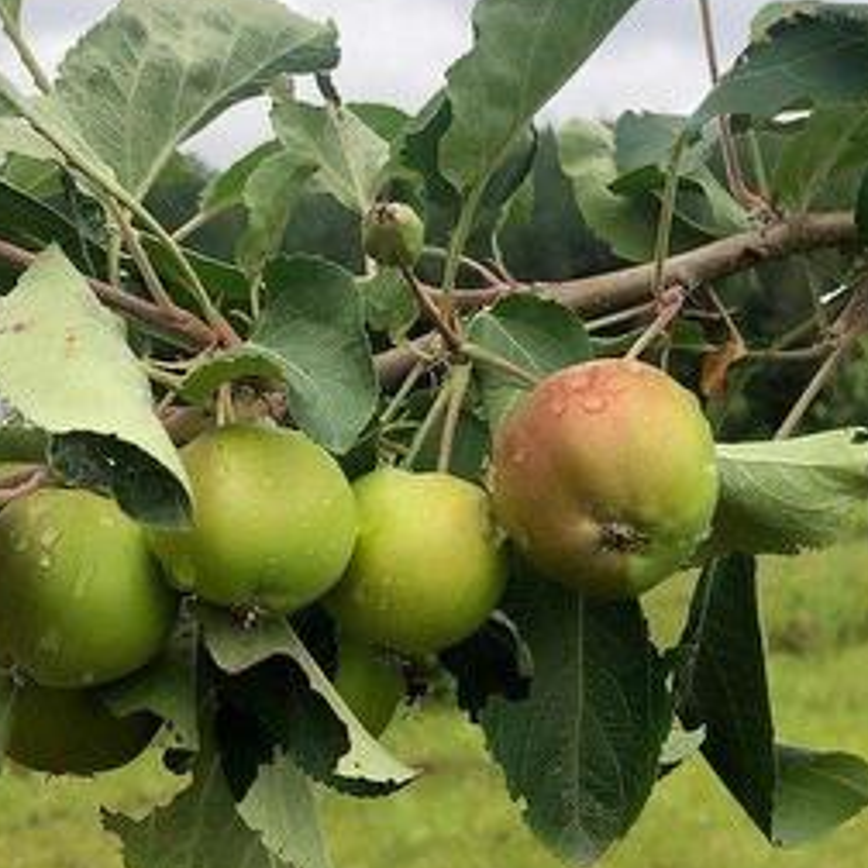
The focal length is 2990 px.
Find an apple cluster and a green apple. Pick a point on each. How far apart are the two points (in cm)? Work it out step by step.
Apple cluster: pixel (335, 552), depth ≈ 74.4 cm
Green apple: pixel (604, 477), depth ≈ 74.2 cm
Difference across the image ≈ 6.9 cm
Depth difference = 74.4 - 74.2 = 0.2 cm
Total distance = √(difference across the image² + depth difference²) = √(6.9² + 0.2²) = 6.9 cm
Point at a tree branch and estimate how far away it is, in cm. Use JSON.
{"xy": [22, 260], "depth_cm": 78.1}
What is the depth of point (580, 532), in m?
0.758
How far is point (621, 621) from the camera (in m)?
0.832
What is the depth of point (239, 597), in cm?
73.3
